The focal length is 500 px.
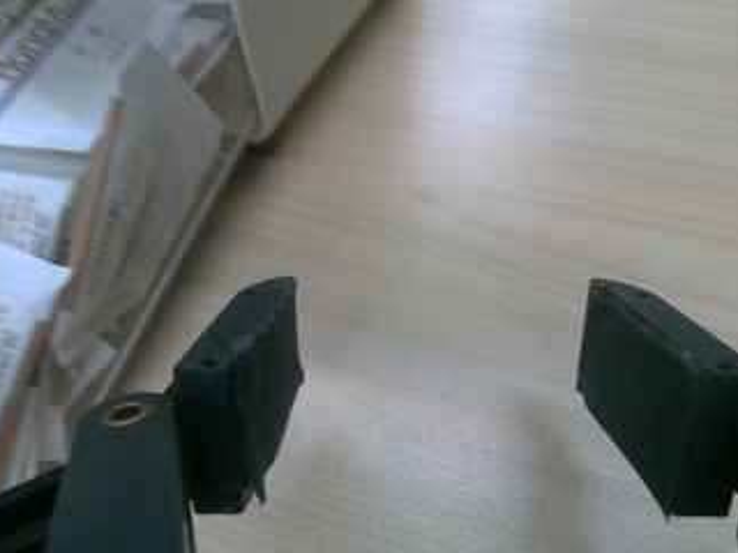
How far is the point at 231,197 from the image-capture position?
0.17 metres

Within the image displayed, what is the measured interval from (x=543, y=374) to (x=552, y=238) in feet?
0.15

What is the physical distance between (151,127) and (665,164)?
0.15 meters

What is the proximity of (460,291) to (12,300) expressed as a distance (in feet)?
0.33

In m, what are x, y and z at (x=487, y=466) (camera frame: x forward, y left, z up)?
(0.112, -0.027, -0.043)

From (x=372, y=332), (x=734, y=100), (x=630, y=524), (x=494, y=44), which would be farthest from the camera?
(x=494, y=44)

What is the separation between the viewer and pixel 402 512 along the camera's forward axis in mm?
108

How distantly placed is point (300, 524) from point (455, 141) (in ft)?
0.42

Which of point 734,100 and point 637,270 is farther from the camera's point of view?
point 734,100

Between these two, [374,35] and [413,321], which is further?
[374,35]

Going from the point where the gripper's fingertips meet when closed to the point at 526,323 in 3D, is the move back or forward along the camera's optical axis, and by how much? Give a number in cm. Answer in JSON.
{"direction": "forward", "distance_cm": 2.0}

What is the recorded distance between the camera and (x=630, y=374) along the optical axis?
77 mm

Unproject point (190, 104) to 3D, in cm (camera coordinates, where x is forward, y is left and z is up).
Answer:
(11.8, 4.1, 4.0)

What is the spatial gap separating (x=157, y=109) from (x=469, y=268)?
0.289 ft

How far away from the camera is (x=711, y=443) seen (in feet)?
0.21

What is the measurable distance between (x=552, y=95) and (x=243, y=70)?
116mm

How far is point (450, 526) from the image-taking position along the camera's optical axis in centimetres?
10.6

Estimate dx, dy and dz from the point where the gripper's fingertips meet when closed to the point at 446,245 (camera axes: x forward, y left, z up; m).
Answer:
(0.037, -0.009, 0.016)

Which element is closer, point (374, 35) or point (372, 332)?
point (372, 332)

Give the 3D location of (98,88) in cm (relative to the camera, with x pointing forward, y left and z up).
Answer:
(11.2, 5.9, 4.1)

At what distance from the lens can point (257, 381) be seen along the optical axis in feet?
0.24

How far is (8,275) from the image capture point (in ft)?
0.33

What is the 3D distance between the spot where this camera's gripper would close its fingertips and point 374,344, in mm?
26

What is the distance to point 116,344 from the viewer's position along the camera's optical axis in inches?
4.66

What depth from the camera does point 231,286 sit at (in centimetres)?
14.5

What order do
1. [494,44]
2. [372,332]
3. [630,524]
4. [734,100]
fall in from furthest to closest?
[494,44] > [734,100] > [372,332] > [630,524]

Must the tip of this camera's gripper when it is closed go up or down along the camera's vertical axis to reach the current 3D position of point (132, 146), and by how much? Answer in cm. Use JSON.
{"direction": "up", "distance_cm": 3.3}
